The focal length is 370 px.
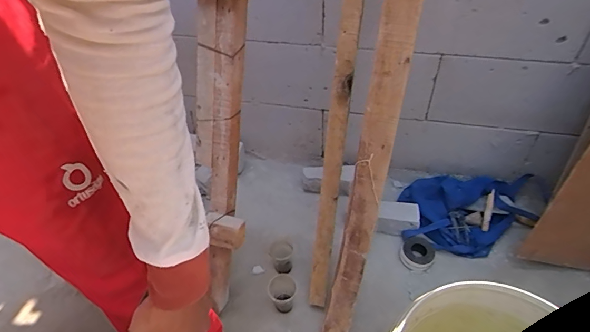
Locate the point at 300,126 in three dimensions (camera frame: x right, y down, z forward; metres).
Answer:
(0.015, -0.123, 1.153)

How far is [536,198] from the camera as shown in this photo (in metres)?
1.043

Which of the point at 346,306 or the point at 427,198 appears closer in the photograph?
the point at 346,306

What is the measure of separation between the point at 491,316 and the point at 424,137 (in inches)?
22.04

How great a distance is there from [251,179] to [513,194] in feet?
2.592

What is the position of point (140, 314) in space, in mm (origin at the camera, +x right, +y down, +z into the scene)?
(-142, 136, 343)

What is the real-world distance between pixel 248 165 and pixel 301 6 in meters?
0.545

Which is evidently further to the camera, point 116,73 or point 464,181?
point 464,181

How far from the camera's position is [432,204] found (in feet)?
3.508

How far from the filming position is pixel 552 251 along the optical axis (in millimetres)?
912

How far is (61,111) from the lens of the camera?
42.4 centimetres

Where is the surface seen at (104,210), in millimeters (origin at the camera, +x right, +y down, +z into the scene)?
(-249, 57, 487)

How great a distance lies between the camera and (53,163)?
0.418 metres

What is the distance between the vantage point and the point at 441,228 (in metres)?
1.007

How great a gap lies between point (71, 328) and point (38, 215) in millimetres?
611

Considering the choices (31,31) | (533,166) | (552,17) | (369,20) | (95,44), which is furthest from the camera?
(533,166)

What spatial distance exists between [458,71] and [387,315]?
2.013 feet

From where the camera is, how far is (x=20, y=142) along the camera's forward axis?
39.2 centimetres

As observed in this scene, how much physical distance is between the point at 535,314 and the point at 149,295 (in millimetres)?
550

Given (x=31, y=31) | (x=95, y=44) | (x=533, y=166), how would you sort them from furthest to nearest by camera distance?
1. (x=533, y=166)
2. (x=31, y=31)
3. (x=95, y=44)

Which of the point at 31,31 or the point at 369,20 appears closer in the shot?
the point at 31,31

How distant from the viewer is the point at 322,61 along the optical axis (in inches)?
39.79

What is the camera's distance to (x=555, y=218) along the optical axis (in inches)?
34.38
